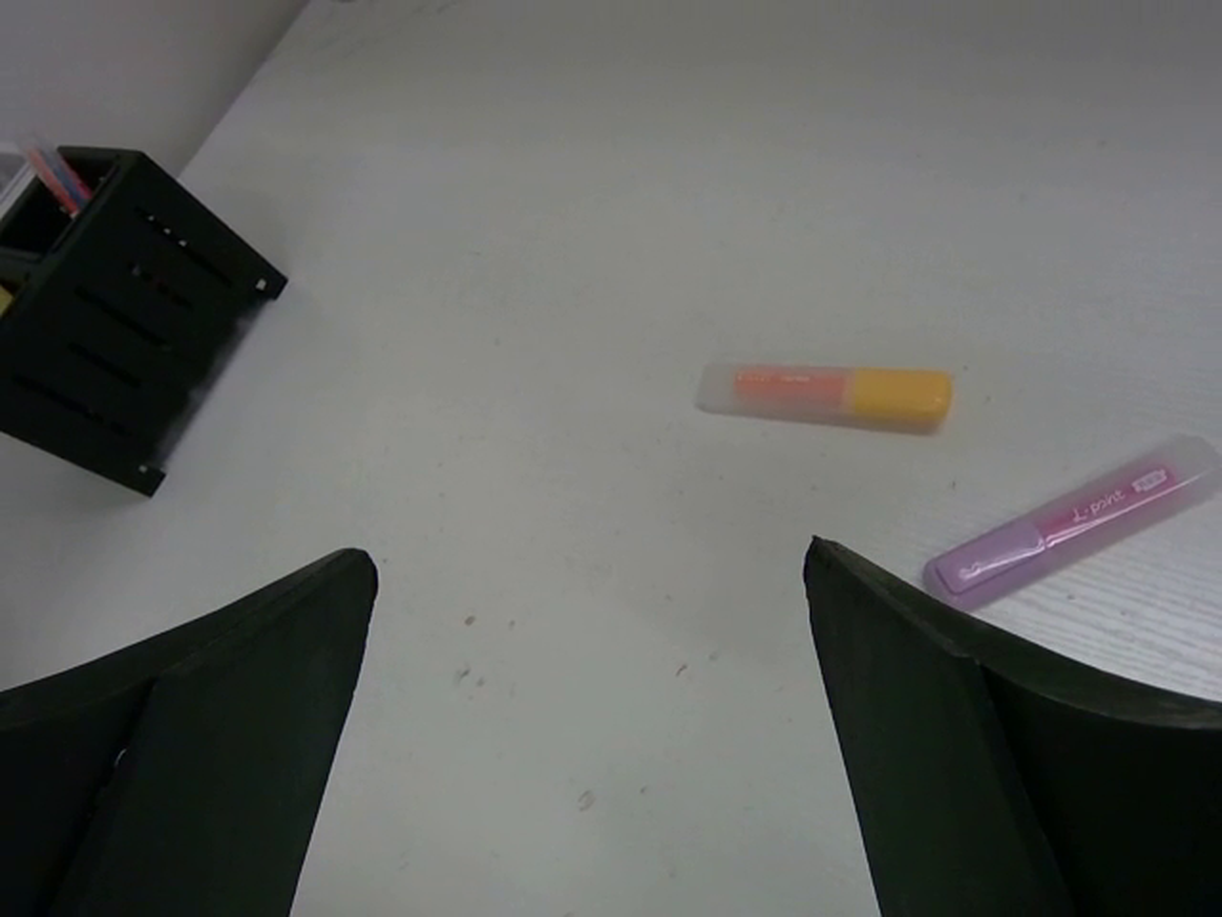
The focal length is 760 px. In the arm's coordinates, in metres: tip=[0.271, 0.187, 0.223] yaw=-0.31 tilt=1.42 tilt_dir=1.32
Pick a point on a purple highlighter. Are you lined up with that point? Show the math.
Purple highlighter: pixel (1165, 482)
Where the gripper would land, going straight down: (776, 739)
Error right in the image ≈ 0.164 m
Error up in the image ≈ 0.079 m
Image right, in the arm's axes = (cos(yaw), sin(yaw)) = (cos(-0.31), sin(-0.31)) = (0.952, -0.305)
Image up, in the arm's axes = (-sin(yaw), cos(yaw)) = (0.305, 0.952)
Move = error right * image right + error up * image up = 0.164 * (0.952, -0.305) + 0.079 * (0.305, 0.952) = (0.180, 0.025) m
New position = tip + move = (0.271, 0.187) + (0.180, 0.025) = (0.451, 0.212) m
Length of the move = sqrt(0.180^2 + 0.025^2) = 0.182 m
Lined up (within 0.02 m)? 0.182 >= 0.02, so no
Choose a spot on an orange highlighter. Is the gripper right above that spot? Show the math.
Orange highlighter: pixel (888, 400)
Where the gripper would land, going straight down: (776, 739)
Error right in the image ≈ 0.072 m
Error up in the image ≈ 0.136 m
Image right, in the arm's axes = (cos(yaw), sin(yaw)) = (cos(-0.31), sin(-0.31)) = (0.952, -0.305)
Image up, in the arm's axes = (-sin(yaw), cos(yaw)) = (0.305, 0.952)
Move = error right * image right + error up * image up = 0.072 * (0.952, -0.305) + 0.136 * (0.305, 0.952) = (0.110, 0.108) m
New position = tip + move = (0.271, 0.187) + (0.110, 0.108) = (0.381, 0.295) m
Length of the move = sqrt(0.110^2 + 0.108^2) = 0.154 m
Lined up (within 0.02 m)? 0.154 >= 0.02, so no
